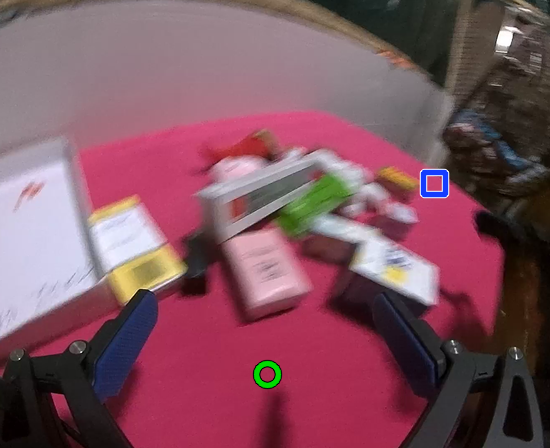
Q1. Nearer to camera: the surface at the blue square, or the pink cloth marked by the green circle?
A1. pink cloth marked by the green circle

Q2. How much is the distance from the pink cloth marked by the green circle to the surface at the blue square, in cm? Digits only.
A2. 53.8

